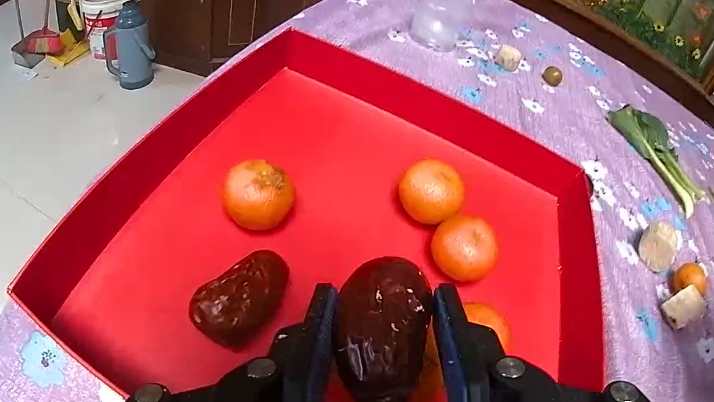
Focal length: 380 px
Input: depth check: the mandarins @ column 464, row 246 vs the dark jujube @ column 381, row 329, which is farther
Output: I think the mandarins.
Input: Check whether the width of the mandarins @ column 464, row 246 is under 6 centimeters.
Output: yes
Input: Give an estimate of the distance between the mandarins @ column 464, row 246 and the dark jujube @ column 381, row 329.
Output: I get 8.6 centimeters.
